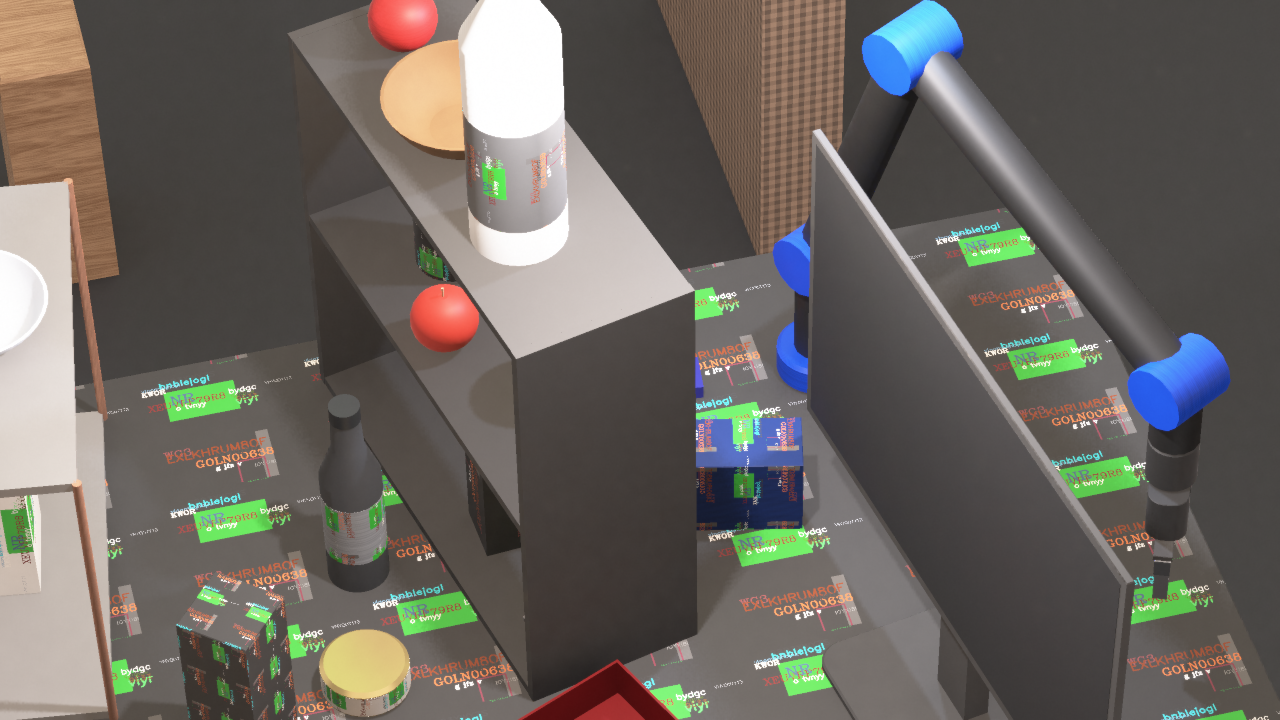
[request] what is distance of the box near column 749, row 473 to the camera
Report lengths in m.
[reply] Around 4.22 metres.
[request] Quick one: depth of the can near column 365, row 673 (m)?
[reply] Around 4.12 metres.
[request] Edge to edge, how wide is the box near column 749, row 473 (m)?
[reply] Around 0.10 metres.
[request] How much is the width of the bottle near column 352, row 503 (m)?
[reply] Around 0.06 metres.
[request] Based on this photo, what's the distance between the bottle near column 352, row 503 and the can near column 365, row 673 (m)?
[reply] Around 0.16 metres.
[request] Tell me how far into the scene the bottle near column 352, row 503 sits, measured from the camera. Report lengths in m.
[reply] Around 4.14 metres.
